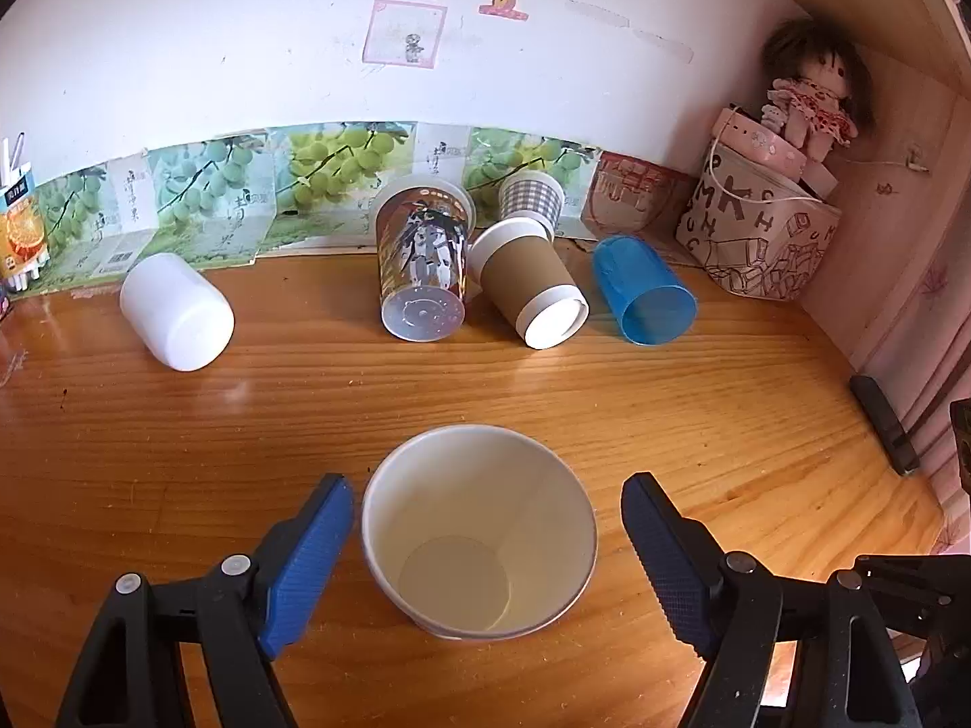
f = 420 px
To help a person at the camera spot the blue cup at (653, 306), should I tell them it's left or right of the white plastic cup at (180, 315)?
right

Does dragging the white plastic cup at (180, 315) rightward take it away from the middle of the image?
no

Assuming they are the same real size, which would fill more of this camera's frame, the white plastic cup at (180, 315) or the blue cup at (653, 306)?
the white plastic cup

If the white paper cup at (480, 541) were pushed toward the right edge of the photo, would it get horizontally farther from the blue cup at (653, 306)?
no

